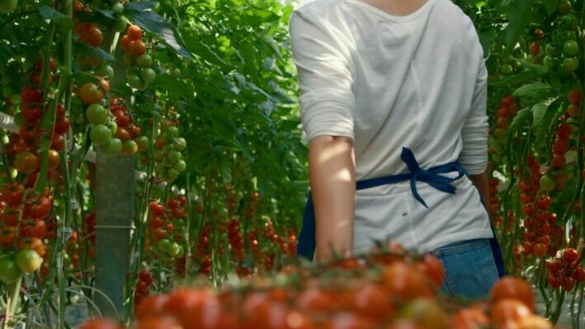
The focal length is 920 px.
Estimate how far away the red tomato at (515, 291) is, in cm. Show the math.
Edge pixels: (491, 289), (535, 299)
Real size ≈ 4.1 cm
Size in pixels = √((535 - 491)² + (299 - 289)²) = 45 px
Depth = focal length × real size / size in pixels = 920 × 4.1 / 45 = 83.8 cm
